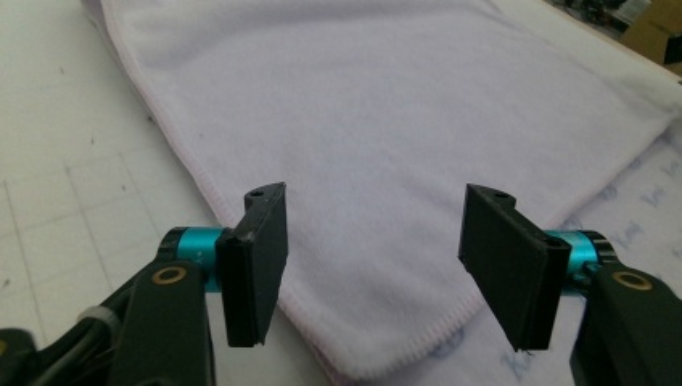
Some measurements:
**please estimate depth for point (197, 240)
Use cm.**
7.8 cm

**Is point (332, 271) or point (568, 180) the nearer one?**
point (332, 271)

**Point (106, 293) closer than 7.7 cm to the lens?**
no

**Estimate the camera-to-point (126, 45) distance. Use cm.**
20.4 cm

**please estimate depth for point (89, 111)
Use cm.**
16.6 cm

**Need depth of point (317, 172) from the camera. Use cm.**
17.4 cm

